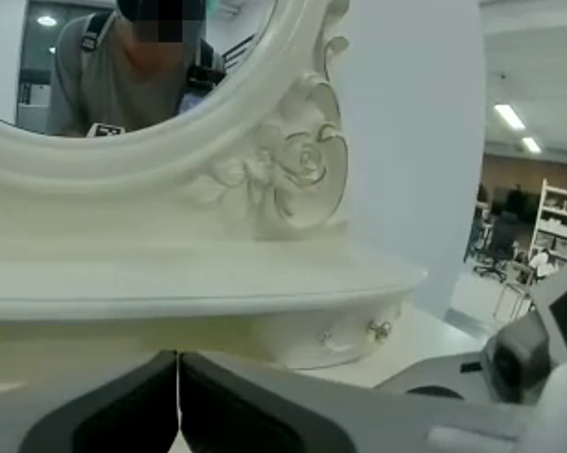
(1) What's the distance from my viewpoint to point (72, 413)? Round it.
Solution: 5 centimetres
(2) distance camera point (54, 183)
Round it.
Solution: 21 centimetres
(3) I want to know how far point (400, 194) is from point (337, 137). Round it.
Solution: 29 centimetres
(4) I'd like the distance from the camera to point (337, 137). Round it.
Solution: 40 centimetres
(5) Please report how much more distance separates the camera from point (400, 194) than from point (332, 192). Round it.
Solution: 21 centimetres
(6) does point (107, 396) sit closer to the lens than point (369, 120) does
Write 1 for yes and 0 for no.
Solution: 1
